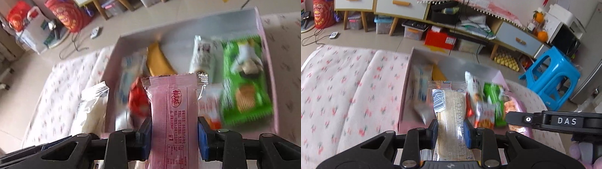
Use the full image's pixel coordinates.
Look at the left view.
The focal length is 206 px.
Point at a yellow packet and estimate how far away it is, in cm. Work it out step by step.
Pixel: (157, 58)
Edges: (148, 68), (165, 57)
Span in pixels = sqrt((165 - 148)^2 + (68 - 57)^2) = 20 px
Actual span ≈ 3.4 cm
Distance from the camera = focal length * actual span / span in pixels = 206 * 3.4 / 20 = 35.0 cm
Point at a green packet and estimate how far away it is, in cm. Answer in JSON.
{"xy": [245, 83], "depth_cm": 21.8}
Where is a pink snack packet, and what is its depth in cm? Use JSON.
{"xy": [174, 119], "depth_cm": 12.8}
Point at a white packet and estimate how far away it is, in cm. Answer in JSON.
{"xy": [93, 105], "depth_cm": 28.6}
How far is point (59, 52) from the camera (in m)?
1.399
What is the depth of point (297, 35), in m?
0.274
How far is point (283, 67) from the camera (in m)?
0.255
